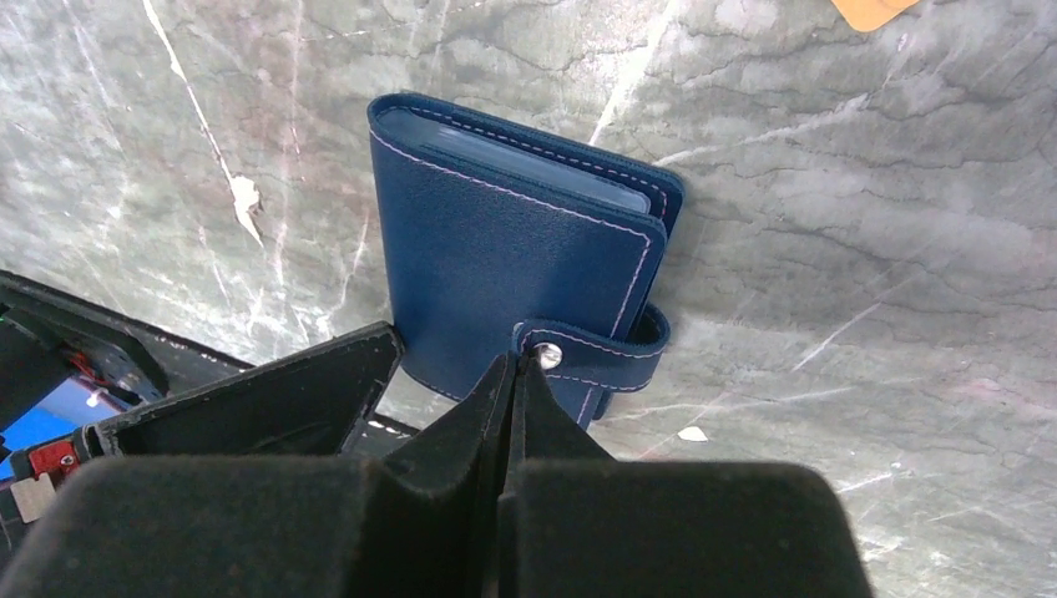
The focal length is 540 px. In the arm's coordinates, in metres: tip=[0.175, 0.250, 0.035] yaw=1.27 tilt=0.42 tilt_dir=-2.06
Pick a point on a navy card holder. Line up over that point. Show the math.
Navy card holder: at (530, 218)
Going straight down, the gripper lands at: (553, 301)
Error right in the picture: about 0.001 m
Error up in the picture: about 0.044 m
Picture right, in the arm's axes = (cos(yaw), sin(yaw)) = (cos(1.27), sin(1.27)) = (0.296, 0.955)
Picture up, in the arm's axes = (-sin(yaw), cos(yaw)) = (-0.955, 0.296)
Move = error right * picture right + error up * picture up = 0.001 * (0.296, 0.955) + 0.044 * (-0.955, 0.296) = (-0.042, 0.014) m
Target = tip + move = (0.175, 0.250) + (-0.042, 0.014) = (0.133, 0.264) m
Distance to move = sqrt((-0.042)^2 + 0.014^2) = 0.044 m
Lined up before the move (within 0.02 m)? 0.044 >= 0.02, so no
